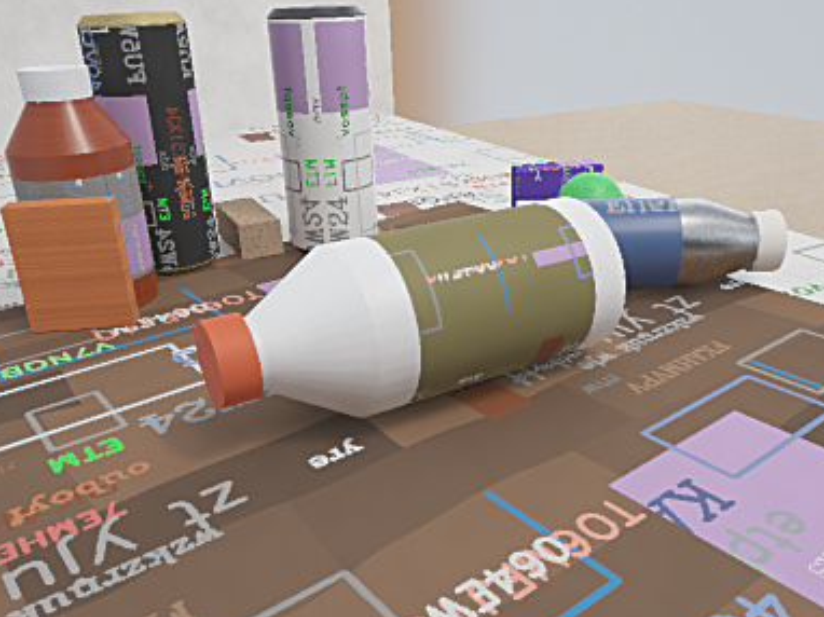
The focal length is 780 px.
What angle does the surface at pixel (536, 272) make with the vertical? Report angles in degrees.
32
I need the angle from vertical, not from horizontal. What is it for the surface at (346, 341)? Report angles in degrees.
15
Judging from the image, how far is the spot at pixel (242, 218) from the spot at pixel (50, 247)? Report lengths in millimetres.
125
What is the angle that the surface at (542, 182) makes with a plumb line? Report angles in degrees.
1
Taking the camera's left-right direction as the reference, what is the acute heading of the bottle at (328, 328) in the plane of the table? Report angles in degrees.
30
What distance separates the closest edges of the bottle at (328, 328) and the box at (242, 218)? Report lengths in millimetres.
158
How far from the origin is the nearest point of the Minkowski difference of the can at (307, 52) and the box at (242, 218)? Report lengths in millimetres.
6
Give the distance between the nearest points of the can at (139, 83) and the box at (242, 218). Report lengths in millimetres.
9
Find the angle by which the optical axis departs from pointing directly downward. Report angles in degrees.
68
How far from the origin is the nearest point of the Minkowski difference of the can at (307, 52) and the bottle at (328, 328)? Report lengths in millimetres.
130
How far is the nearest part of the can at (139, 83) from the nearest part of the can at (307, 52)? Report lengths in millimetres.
41
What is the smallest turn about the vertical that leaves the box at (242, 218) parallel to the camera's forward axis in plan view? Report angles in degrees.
25
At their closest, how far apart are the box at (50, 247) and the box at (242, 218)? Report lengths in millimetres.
89
